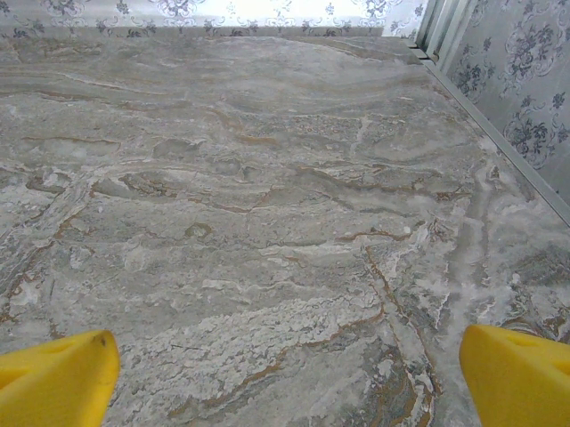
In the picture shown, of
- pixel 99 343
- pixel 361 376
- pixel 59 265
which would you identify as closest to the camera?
pixel 99 343

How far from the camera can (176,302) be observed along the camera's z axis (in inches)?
6.71

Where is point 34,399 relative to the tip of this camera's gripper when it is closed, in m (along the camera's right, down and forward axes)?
(-0.049, 0.000, -0.028)

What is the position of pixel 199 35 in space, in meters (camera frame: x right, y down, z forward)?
(-0.101, -0.209, 0.403)

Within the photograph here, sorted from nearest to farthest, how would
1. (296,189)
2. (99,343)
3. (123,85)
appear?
(99,343), (296,189), (123,85)

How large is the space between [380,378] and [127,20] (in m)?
0.425

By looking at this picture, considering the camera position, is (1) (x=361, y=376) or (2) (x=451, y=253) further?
(2) (x=451, y=253)

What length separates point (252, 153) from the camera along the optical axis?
0.813 ft

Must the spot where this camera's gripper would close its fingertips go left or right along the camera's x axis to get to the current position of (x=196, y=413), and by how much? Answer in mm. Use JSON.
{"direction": "left", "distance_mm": 37}

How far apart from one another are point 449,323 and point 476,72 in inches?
13.77

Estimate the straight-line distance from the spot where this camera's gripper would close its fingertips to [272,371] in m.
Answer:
0.068

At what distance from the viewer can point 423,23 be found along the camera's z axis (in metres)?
0.440

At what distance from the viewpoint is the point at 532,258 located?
0.204 metres

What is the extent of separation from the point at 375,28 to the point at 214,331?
0.426m

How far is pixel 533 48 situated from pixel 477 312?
29.7cm

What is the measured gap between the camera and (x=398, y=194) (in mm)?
231

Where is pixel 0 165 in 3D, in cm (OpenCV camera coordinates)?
(-18.5, -3.1, 22.3)

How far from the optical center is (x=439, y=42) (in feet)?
1.429

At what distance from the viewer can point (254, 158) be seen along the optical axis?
0.244 m

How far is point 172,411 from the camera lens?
0.139 meters

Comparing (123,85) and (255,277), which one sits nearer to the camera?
(255,277)

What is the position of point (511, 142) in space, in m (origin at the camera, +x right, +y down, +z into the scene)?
(0.237, -0.075, 0.363)

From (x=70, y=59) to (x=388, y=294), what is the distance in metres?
0.342

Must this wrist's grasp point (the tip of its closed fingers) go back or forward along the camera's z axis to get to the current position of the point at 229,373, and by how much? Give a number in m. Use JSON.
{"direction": "forward", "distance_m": 0.057}

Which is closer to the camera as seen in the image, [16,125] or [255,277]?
[255,277]

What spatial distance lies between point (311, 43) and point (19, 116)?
28.0cm

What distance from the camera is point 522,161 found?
0.944 feet
